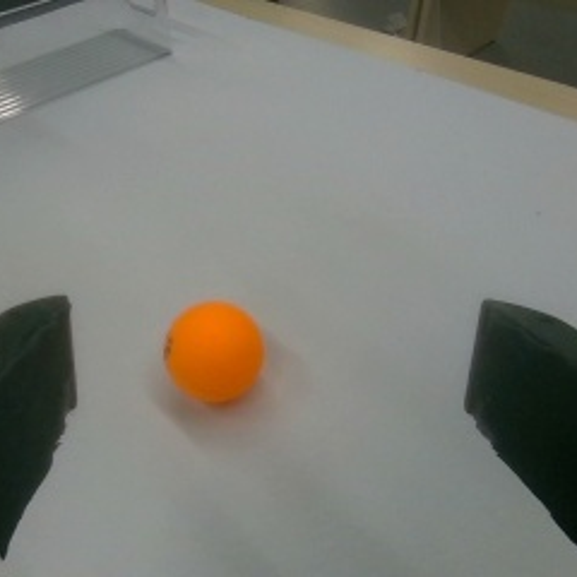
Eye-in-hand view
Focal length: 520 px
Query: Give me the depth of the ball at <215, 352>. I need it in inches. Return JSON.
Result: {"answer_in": 7.8}
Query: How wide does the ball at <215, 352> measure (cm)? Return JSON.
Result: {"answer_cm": 4.0}
